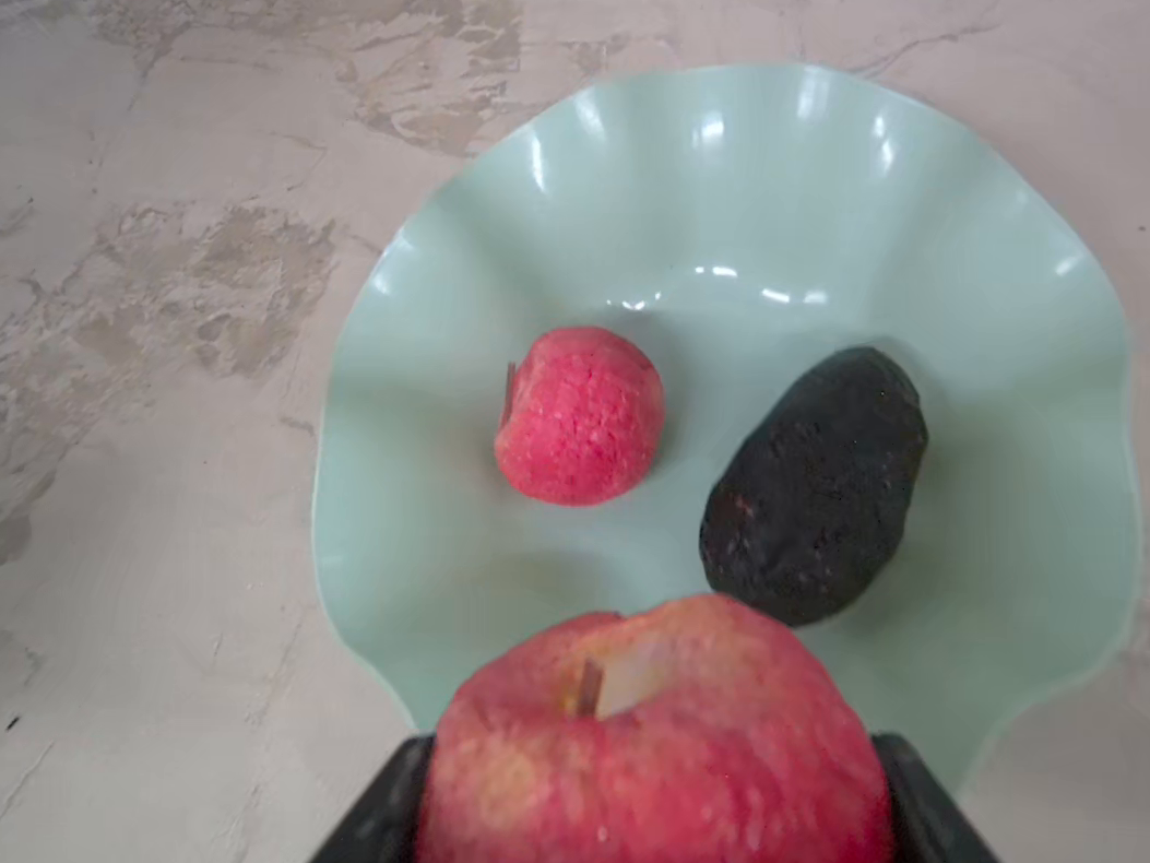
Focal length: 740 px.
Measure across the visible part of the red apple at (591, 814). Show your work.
Actual size ≈ 5.0 cm
Edges: (419, 814), (889, 814)
Size in pixels = 889 − 419 = 470 px
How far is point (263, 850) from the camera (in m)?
0.230
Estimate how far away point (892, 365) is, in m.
0.227
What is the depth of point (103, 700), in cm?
26.0
